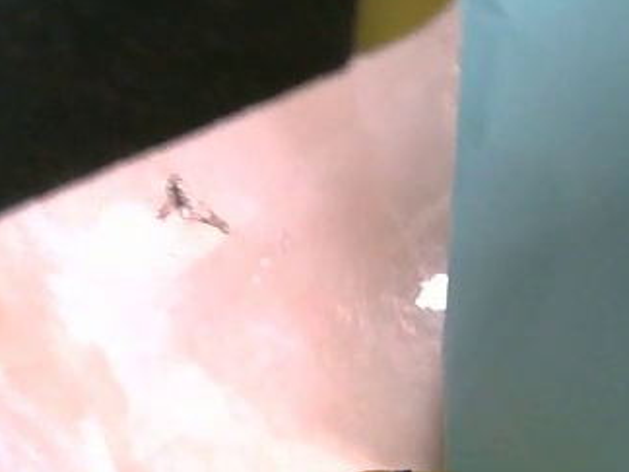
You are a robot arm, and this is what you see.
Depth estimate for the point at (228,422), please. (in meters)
0.121 m.
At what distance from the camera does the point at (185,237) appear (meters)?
0.112 m.
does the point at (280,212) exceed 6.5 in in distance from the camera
No.
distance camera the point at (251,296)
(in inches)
4.2 in.
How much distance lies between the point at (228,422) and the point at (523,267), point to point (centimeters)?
6.1 cm.
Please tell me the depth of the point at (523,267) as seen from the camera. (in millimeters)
78 mm.
